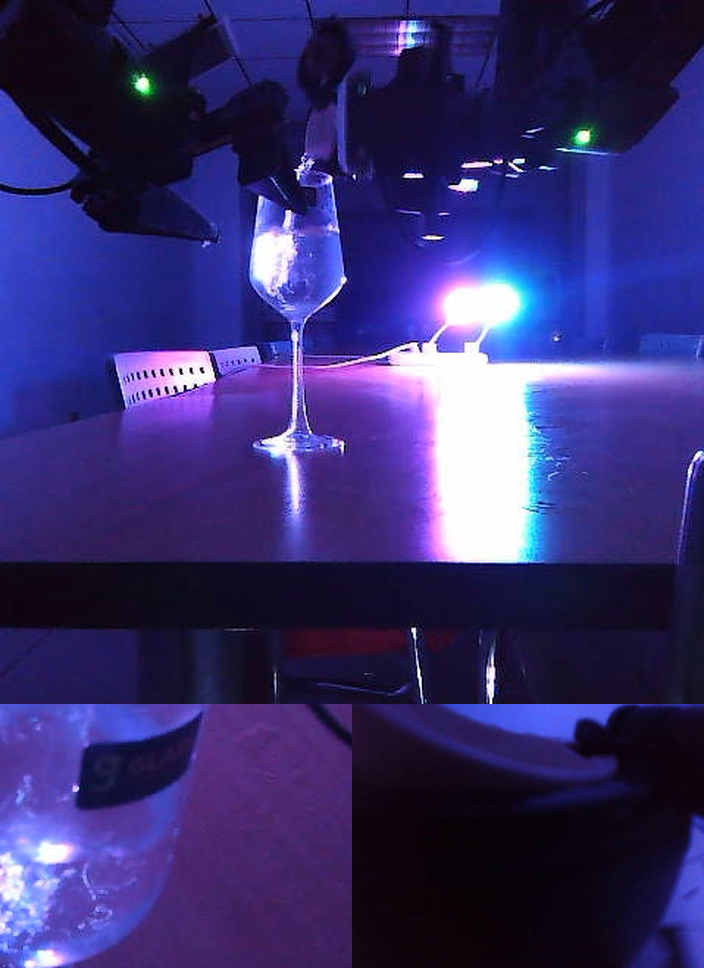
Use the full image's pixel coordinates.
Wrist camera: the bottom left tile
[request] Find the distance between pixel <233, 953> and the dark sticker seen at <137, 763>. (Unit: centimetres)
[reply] 23.3 centimetres
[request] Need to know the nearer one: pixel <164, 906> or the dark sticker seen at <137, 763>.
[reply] the dark sticker seen at <137, 763>
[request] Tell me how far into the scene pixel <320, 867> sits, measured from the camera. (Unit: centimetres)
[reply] 37.1 centimetres
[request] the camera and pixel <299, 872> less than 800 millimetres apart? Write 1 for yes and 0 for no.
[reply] 1
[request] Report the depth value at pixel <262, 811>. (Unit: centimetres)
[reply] 38.7 centimetres
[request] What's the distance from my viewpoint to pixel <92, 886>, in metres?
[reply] 0.130 metres
